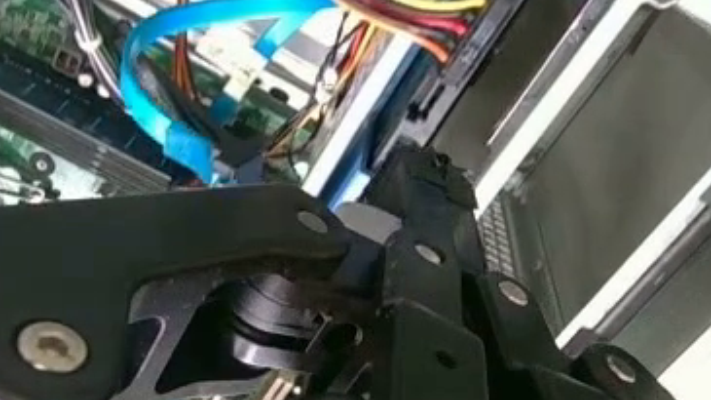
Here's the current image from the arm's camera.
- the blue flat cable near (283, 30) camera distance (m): 0.285
